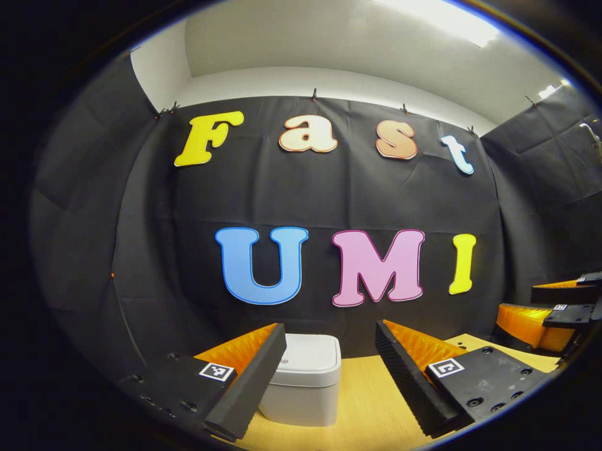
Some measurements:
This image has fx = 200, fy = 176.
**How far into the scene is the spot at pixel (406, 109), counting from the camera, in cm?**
Around 81.6 cm.

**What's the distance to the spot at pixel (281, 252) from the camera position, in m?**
Around 0.684 m.

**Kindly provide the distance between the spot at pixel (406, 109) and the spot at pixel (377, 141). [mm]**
Around 403 mm.

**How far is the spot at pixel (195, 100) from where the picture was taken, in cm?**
Around 87.7 cm.

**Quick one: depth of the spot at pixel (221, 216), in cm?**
Around 70.2 cm.

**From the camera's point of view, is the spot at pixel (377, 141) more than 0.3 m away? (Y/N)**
Y.

